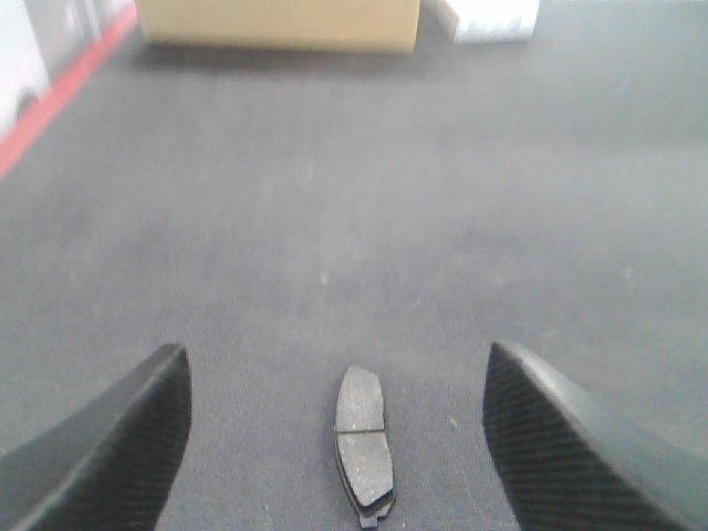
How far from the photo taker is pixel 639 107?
763 millimetres

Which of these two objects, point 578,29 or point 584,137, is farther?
point 578,29

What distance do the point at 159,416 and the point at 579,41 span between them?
1034 mm

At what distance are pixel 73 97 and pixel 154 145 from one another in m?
0.194

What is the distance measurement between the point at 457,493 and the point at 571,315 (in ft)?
0.630

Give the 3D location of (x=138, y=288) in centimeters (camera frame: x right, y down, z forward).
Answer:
(-17.7, 4.1, 48.1)

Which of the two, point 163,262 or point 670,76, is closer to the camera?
point 163,262

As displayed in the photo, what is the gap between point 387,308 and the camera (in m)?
0.465

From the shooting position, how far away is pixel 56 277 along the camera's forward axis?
491 mm

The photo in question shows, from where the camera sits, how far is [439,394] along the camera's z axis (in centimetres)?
40.0

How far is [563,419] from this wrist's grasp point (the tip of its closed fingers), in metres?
0.049

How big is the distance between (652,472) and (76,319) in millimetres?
462

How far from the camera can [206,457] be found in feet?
1.186

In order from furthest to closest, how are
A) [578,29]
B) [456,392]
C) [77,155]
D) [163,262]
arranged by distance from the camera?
[578,29] > [77,155] > [163,262] > [456,392]

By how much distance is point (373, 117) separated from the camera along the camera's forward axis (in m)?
0.735

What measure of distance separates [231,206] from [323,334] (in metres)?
0.203

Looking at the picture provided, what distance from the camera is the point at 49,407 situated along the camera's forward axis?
38.9cm

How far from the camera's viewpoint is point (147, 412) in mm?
95

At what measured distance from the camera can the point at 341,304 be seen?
0.467 metres

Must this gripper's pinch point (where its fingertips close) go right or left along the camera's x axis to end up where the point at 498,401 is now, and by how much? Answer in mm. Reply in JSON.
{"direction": "right", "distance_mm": 32}

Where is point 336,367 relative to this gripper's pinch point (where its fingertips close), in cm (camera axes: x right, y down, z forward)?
(-0.3, 6.6, 29.6)

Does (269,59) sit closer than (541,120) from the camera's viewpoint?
No

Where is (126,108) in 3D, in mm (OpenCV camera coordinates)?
(-290, -179, 746)

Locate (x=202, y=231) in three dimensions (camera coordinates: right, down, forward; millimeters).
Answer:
(-137, -9, 544)

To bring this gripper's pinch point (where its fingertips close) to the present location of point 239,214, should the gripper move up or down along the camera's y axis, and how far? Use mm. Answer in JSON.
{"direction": "up", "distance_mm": 58}

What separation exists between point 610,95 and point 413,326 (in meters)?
0.548

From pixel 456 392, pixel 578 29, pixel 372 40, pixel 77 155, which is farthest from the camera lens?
pixel 578 29
